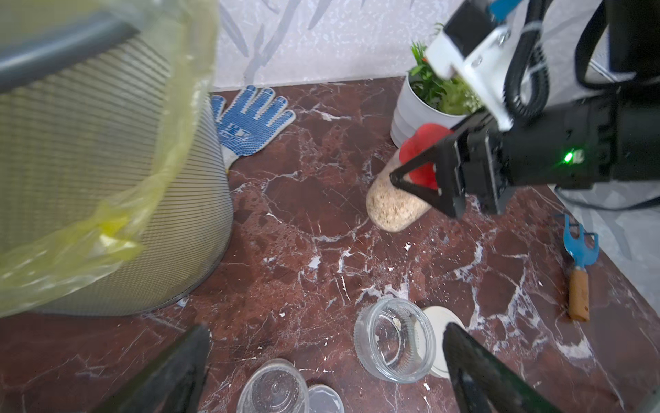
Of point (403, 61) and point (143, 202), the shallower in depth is point (143, 202).
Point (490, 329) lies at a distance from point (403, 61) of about 60.1 centimetres.
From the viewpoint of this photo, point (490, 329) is 34.5 centimetres away.
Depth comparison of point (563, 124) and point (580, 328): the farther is point (580, 328).
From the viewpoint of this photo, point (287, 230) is 35.7 centimetres away.
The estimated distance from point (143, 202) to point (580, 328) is 59.8 centimetres.
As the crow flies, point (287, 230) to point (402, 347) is 22.0 centimetres.
